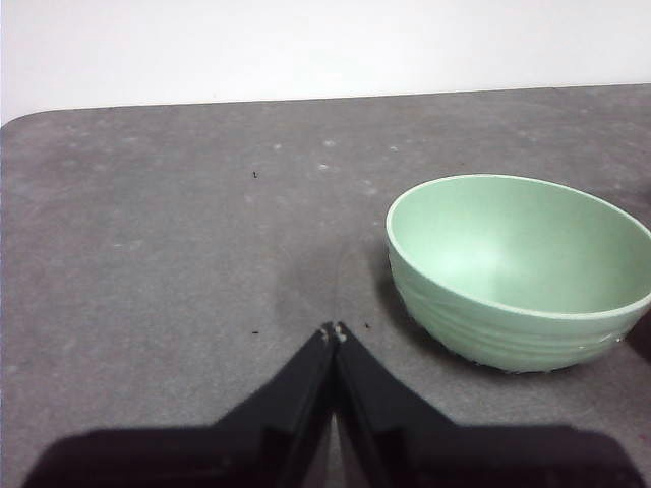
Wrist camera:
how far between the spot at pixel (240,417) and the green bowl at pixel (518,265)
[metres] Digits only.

0.293

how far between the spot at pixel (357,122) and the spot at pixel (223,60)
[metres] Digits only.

0.244

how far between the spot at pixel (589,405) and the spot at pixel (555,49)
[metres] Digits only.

0.725

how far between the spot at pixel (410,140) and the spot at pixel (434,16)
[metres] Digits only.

0.271

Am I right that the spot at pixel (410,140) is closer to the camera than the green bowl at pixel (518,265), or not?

no

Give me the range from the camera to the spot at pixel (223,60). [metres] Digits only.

0.730

